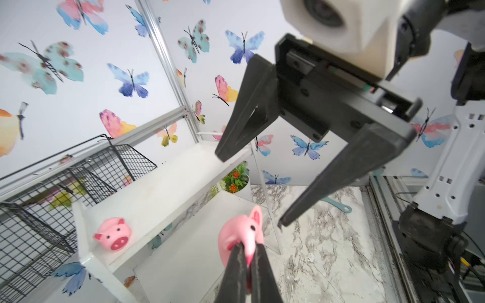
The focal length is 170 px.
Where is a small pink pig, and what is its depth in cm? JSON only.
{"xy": [113, 234], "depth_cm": 20.3}
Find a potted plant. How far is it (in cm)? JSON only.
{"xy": [235, 182], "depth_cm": 62.2}
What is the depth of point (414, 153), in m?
0.577
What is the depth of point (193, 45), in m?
0.645
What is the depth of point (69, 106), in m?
0.445
